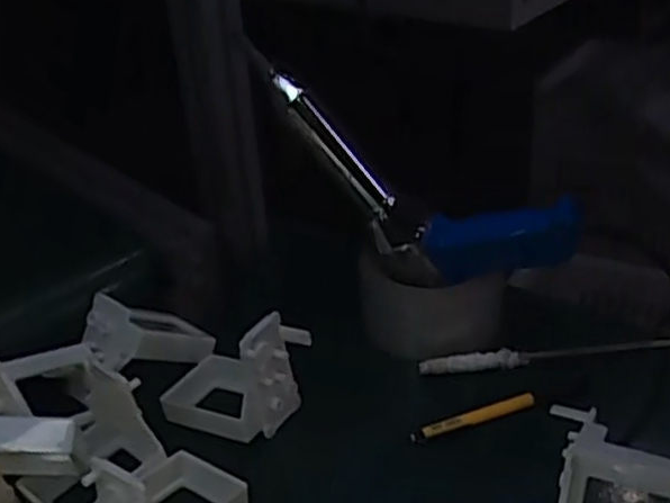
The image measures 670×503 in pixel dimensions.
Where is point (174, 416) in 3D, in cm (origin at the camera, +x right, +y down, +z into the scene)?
(-10.8, 11.2, 55.1)

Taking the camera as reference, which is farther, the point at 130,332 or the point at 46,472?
the point at 130,332

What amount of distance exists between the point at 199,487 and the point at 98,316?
6.05 inches

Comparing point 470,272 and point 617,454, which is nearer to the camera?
point 617,454

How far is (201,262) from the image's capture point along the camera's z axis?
24.92 inches

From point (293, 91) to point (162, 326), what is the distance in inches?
8.11

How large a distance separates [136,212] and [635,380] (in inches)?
15.65

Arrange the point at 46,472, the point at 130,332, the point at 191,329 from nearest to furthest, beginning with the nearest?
the point at 46,472 → the point at 130,332 → the point at 191,329

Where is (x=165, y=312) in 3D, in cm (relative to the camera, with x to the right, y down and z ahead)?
(-12.7, 4.7, 62.3)

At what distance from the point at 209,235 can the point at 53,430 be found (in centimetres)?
22.3

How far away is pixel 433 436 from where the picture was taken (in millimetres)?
519

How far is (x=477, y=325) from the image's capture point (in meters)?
0.601

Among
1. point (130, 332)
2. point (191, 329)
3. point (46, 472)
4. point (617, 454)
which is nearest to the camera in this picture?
point (617, 454)

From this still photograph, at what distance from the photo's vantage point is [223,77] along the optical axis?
653mm

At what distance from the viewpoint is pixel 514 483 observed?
495 millimetres

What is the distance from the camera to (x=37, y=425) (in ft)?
1.465

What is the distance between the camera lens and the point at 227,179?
2.333 feet

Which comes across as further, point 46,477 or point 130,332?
point 130,332

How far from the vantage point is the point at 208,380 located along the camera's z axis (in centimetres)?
58.1

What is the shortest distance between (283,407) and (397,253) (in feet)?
0.449

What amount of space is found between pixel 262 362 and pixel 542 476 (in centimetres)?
18.7

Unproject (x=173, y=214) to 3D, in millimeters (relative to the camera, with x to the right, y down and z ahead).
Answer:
(-124, -28, 642)

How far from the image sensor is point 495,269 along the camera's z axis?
1.844ft
